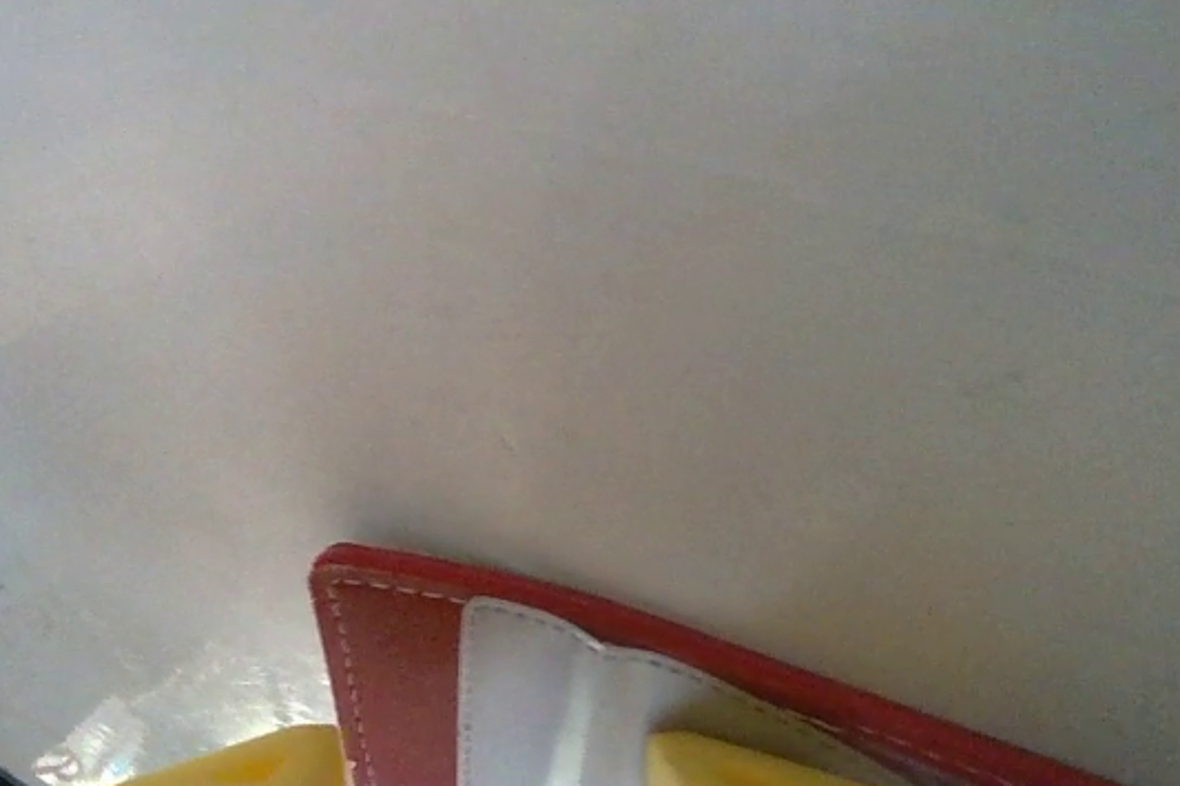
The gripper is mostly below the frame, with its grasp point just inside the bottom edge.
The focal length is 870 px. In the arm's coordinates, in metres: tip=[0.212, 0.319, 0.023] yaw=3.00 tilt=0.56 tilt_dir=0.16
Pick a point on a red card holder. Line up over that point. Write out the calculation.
Red card holder: at (386, 605)
Spot straight below the gripper: (540, 708)
Error right in the picture ≈ -0.020 m
Error up in the picture ≈ 0.007 m
Picture right, in the arm's axes = (cos(yaw), sin(yaw)) = (cos(3.00), sin(3.00)) = (-0.990, 0.141)
Picture up, in the arm's axes = (-sin(yaw), cos(yaw)) = (-0.141, -0.990)
Move = error right · picture right + error up · picture up = -0.020 · (-0.990, 0.141) + 0.007 · (-0.141, -0.990) = (0.019, -0.010) m
Goal = tip + move = (0.212, 0.319) + (0.019, -0.010) = (0.231, 0.309) m
Length of the move = √(0.019² + (-0.010)²) = 0.021 m
Already lined up (within 0.02 m)? 0.021 ≥ 0.02, so no
